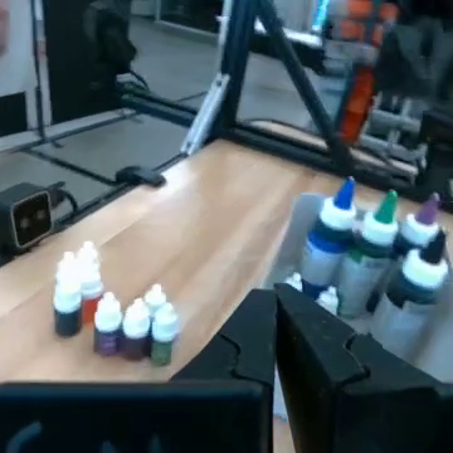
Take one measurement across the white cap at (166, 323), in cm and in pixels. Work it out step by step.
Actual size ~ 2.5 cm
Edge pixels: (166, 303), (166, 341)
Size in the image = 341 - 303 = 38 px
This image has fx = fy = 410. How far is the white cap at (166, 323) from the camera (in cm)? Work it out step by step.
Distance from the camera = focal length * actual size / size in the image = 410 * 2.5 / 38 = 27.0 cm
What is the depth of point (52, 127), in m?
2.682
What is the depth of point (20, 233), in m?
0.345
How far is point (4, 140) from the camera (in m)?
2.365
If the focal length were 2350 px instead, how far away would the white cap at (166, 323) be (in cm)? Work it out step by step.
Distance from the camera = focal length * actual size / size in the image = 2350 * 2.5 / 38 = 154.6 cm
